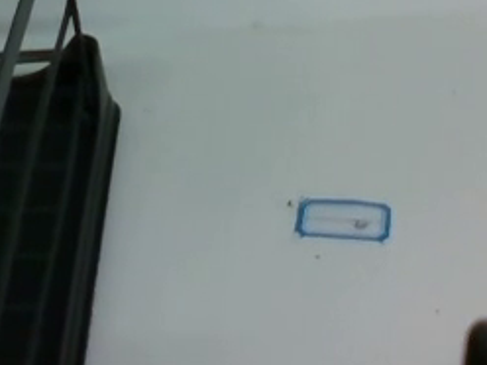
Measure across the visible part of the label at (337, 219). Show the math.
Real span ≈ 3.9 cm
Edges: (295, 218), (391, 222)
Span in the image = √((391 − 295)² + (222 − 218)²) = 96 px
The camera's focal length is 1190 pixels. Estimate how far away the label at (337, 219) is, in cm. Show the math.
Distance = focal length × real span ÷ span in the image = 1190 × 3.9 ÷ 96 = 48.3 cm
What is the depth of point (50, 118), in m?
0.55
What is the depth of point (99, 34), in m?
0.64
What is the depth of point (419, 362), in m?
0.44
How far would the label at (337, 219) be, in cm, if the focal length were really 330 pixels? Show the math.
Distance = focal length × real span ÷ span in the image = 330 × 3.9 ÷ 96 = 13.4 cm
